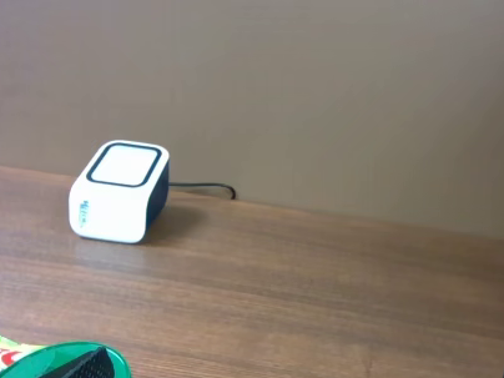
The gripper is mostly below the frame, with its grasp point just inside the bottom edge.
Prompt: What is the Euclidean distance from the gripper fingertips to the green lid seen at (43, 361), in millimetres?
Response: About 178 mm

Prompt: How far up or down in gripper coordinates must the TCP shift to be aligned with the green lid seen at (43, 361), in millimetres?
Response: Down: 78 mm

